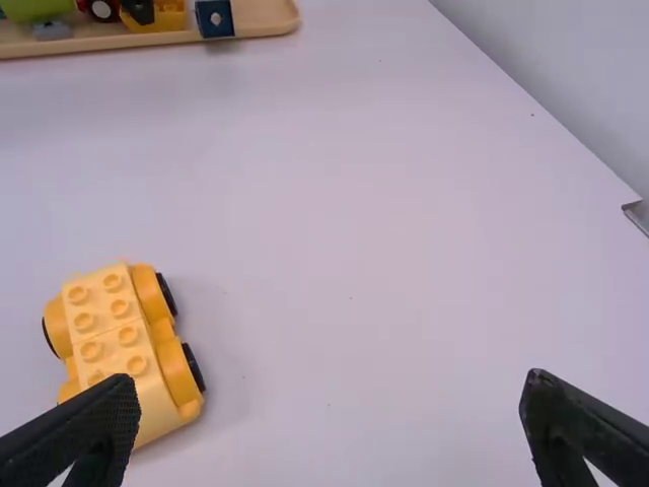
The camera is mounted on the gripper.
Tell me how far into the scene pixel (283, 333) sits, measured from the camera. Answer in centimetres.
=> 23 cm
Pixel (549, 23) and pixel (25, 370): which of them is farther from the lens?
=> Pixel (549, 23)
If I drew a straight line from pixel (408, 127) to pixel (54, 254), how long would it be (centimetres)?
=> 29 cm
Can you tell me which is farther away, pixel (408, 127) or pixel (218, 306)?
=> Pixel (408, 127)
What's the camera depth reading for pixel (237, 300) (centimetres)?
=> 24 cm
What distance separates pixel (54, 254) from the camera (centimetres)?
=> 25 cm
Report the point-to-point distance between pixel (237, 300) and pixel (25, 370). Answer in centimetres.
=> 12 cm
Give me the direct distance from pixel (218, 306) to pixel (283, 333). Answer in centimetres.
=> 4 cm
